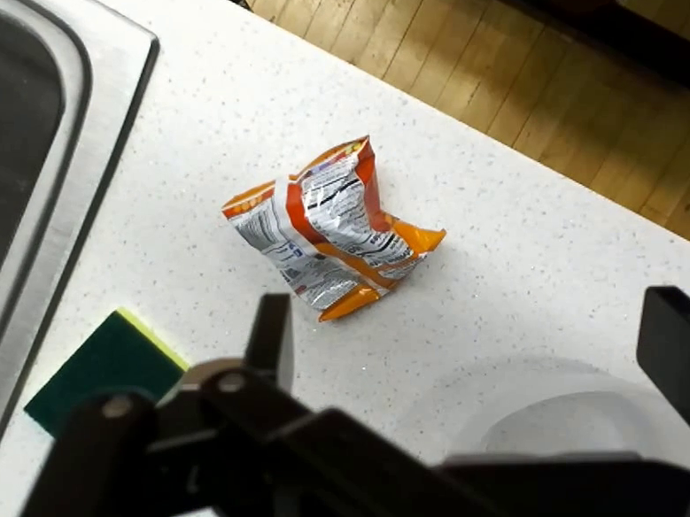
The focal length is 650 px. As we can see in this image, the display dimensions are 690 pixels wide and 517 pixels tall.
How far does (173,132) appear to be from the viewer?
1.496ft

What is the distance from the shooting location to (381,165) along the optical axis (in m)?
0.452

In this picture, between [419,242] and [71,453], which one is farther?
[419,242]

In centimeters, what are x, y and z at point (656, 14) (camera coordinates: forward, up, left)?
(119.2, 44.9, -57.3)

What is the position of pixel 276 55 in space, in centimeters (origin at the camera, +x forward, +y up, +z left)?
(44.0, 13.8, 4.6)

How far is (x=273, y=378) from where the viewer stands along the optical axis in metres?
0.126

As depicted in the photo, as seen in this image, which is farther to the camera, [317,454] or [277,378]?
[277,378]

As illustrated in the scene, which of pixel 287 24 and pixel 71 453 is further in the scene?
pixel 287 24

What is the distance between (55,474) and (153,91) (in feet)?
1.302

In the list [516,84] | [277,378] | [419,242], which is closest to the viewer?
[277,378]

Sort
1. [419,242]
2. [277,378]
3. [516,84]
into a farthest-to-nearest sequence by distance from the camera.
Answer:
[516,84] → [419,242] → [277,378]

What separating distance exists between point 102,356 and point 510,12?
102.0cm

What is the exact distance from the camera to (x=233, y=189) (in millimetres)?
462

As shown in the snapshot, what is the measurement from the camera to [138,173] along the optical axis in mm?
464

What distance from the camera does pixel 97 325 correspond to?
1.604ft

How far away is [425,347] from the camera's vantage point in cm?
47.9

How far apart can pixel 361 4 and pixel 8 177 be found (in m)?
0.886

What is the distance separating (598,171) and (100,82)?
1044 millimetres

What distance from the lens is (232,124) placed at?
453mm

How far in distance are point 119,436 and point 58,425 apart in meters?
0.445

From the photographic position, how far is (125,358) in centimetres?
48.2

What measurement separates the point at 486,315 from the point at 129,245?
26.5 cm

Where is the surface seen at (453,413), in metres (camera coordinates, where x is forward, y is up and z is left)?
(0.481, -0.115, -0.080)
